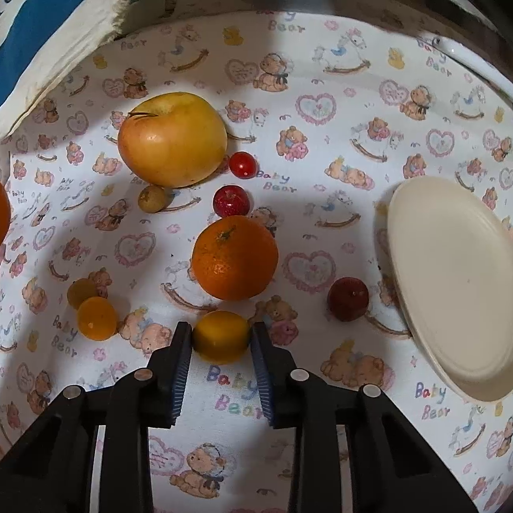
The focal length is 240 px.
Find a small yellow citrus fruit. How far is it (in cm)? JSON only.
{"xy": [221, 336], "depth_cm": 11.5}
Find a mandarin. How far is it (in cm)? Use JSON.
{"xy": [235, 257], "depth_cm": 12.5}
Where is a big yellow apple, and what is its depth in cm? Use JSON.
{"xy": [174, 138], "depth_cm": 15.3}
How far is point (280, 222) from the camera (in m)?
0.176
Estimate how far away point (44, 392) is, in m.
0.129
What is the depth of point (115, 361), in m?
0.139
